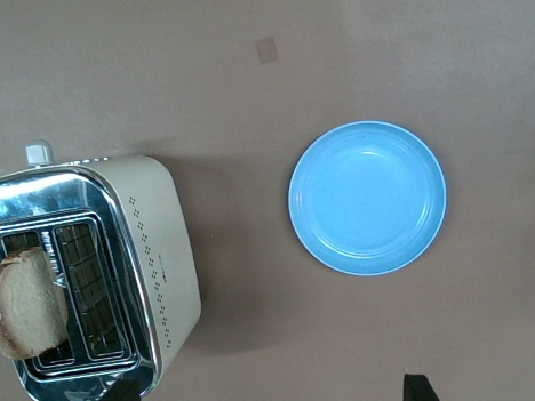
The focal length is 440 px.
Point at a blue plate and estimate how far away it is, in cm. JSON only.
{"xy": [366, 186], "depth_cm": 57.5}
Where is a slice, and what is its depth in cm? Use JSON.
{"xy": [23, 306], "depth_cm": 40.8}
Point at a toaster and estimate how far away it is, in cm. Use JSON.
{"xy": [105, 218], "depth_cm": 41.3}
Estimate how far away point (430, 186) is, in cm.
56.5
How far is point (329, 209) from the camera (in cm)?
58.1
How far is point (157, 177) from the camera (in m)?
0.524
